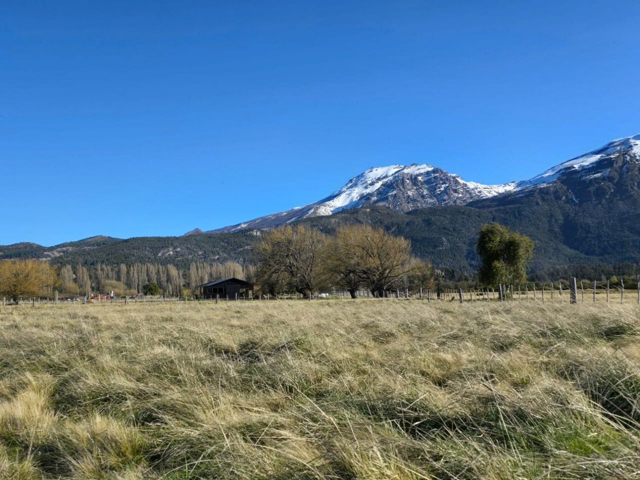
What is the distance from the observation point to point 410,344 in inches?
261

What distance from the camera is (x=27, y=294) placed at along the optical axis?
77.5m

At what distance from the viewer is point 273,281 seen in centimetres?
6162

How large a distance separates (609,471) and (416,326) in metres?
6.42

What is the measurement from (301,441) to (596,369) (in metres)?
2.76

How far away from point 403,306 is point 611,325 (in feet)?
27.5

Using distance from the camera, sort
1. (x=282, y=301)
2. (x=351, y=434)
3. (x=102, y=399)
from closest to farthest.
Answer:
1. (x=351, y=434)
2. (x=102, y=399)
3. (x=282, y=301)

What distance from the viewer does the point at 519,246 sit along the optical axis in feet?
163

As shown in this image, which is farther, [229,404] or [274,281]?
[274,281]

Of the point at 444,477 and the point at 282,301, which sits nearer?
the point at 444,477

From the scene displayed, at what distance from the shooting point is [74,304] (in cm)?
4372

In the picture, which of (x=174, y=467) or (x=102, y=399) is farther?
(x=102, y=399)

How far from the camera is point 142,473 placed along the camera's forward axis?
3.24 meters

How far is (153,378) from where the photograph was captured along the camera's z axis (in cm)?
574

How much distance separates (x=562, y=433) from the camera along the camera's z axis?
294 cm

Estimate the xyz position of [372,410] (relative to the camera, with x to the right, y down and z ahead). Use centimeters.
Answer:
(45, 147, 398)

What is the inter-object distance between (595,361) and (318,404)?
2.65 metres

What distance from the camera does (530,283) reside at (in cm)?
6788

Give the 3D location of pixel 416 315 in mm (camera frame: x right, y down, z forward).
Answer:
(2270, 1765, 10867)

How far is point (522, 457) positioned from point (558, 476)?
30 cm

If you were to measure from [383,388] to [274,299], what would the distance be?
53.6 meters

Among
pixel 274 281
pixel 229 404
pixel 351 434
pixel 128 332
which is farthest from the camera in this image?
pixel 274 281

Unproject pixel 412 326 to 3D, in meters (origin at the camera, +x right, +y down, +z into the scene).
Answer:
(1.73, 1.60, 8.60)
